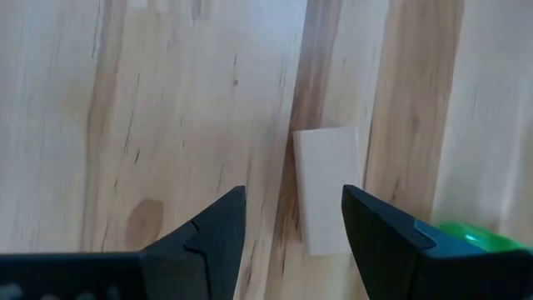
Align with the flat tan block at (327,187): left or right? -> right
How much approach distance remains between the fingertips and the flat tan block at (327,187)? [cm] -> ~2.1 centimetres
